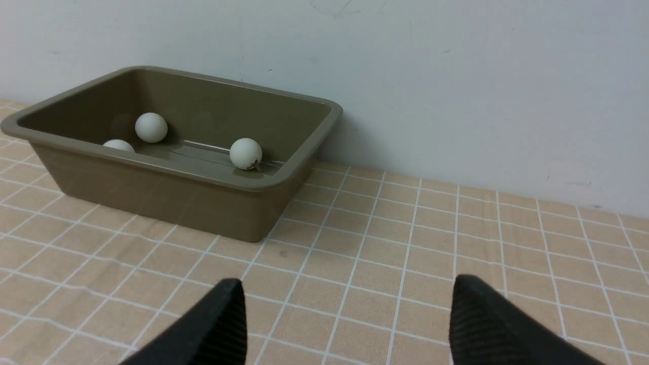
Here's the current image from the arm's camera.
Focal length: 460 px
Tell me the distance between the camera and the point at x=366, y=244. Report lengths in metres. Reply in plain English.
The range from the camera to the point at x=366, y=244 is 0.480 meters.
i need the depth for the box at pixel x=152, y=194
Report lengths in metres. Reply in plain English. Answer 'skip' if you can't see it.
The box at pixel x=152, y=194 sits 0.457 meters from the camera.
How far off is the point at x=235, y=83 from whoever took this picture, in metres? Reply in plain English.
The point at x=235, y=83 is at a depth of 0.593 meters.
